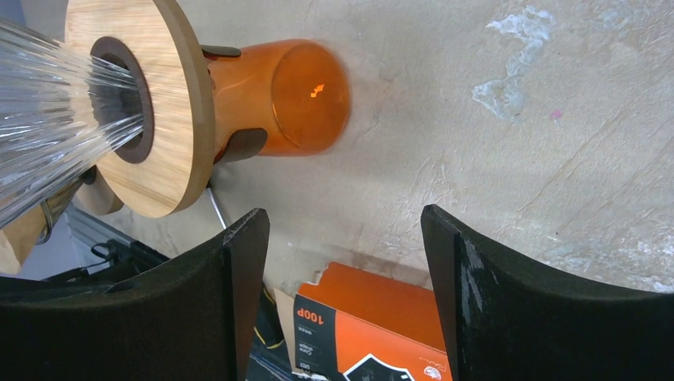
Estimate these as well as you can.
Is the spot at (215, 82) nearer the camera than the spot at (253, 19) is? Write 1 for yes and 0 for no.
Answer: 1
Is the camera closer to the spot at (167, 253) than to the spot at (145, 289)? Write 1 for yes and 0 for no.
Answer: 0
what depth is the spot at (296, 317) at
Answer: 27.6 centimetres.
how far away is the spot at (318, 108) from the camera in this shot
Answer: 23.6 centimetres.
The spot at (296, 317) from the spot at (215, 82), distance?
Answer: 18.7 centimetres.
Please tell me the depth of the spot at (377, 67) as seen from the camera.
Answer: 24.1 centimetres.
